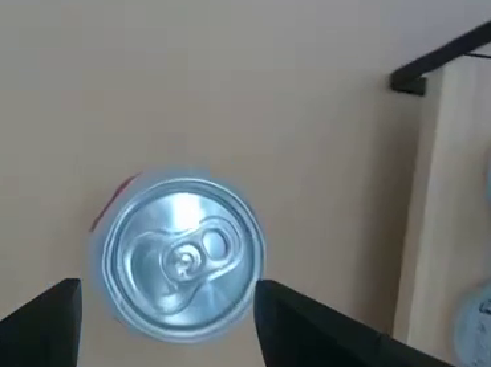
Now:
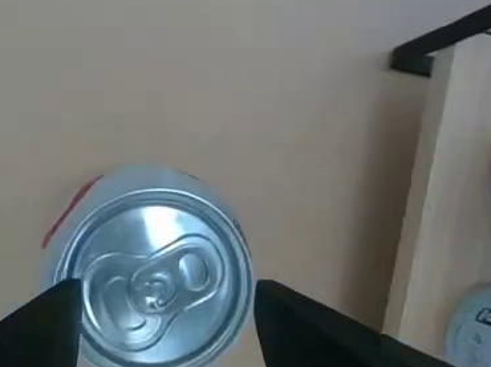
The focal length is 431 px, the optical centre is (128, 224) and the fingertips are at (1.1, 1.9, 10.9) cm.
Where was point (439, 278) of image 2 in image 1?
[444, 273]
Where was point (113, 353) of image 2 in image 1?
[149, 315]
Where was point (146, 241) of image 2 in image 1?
[177, 222]
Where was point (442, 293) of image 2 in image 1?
[447, 286]
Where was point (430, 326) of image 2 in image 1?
[438, 317]
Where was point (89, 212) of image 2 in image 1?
[130, 199]
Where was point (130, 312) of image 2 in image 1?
[164, 280]
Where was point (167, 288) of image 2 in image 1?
[194, 260]
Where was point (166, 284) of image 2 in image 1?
[194, 257]
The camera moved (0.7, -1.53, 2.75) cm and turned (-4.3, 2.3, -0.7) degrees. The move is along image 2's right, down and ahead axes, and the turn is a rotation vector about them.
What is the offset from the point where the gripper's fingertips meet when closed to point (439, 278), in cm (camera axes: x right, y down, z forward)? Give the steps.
Match in image 1: (444, 273)
Lens distortion: small
Without the rotation = (444, 273) rotated by (4.3, -2.3, 0.7) degrees = (416, 243)
Shift in y = 243 − 278 = -35 px
Pixels from centre = 243 − 224 = 19 px
Depth = (focal length × move down − pixels from centre × move ahead) / shift = (431 × (-1.53) − 19 × 2.75) / (-35) = (-659.43 − 52.25) / (-35) = -711.68 / (-35) = 20.3 cm
Right of the camera ≈ 14.8 cm
Down from the camera ≈ 2.6 cm
Offset = (right, down, depth) − fingertips = (14.8, 2.6, 20.3) − (1.1, 1.9, 10.9) = (13.7, 0.7, 9.4) cm
Between the fingers? no
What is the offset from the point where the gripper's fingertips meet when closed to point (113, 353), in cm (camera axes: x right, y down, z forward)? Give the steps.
Match in image 1: (149, 315)
Lens distortion: small
Without the rotation = (149, 315) rotated by (4.3, -2.3, 0.7) degrees = (131, 282)
Shift in y = 282 − 353 = -71 px
Pixels from centre = 282 − 224 = 58 px
Depth = (focal length × move down − pixels from centre × move ahead) / shift = (431 × (-1.53) − 58 × 2.75) / (-71) = (-659.43 − 159.5) / (-71) = -818.93 / (-71) = 11.5 cm
Right of the camera = (x − centre x) × depth / focal length = (113 − 128) × 11.5 / 431 = -0.4 cm
Down from the camera = (y − centre y) × depth / focal length = (353 − 224) × 11.5 / 431 = 3.4 cm
Offset = (right, down, depth) − fingertips = (-0.4, 3.4, 11.5) − (1.1, 1.9, 10.9) = (-1.5, 1.5, 0.6) cm
Between the fingers? maybe
